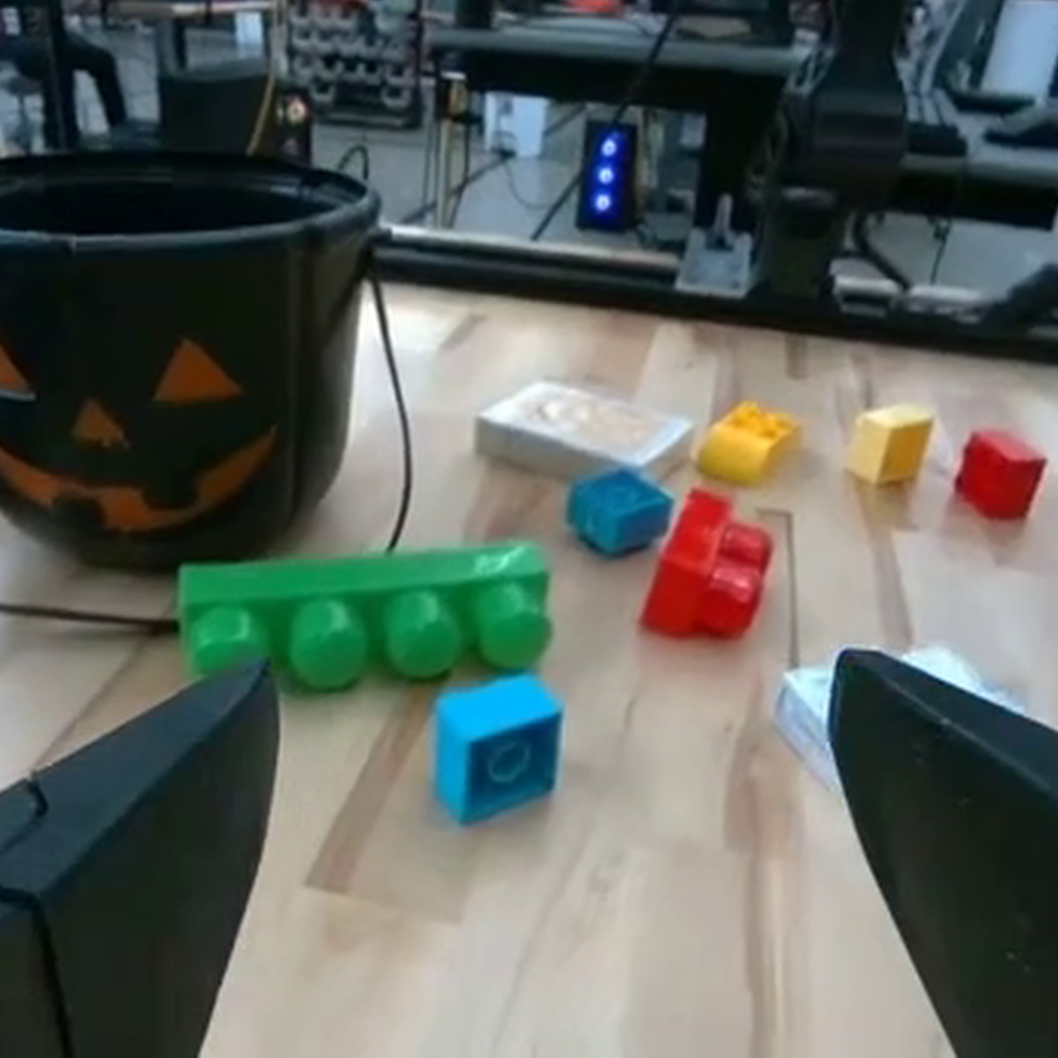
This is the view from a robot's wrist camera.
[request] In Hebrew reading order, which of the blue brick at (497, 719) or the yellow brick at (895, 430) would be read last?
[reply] the blue brick
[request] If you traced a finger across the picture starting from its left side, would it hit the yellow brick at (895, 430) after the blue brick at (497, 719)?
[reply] yes
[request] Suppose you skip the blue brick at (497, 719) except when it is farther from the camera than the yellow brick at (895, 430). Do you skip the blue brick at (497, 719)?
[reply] yes
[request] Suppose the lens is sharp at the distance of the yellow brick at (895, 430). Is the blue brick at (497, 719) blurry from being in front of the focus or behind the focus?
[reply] in front of the focus
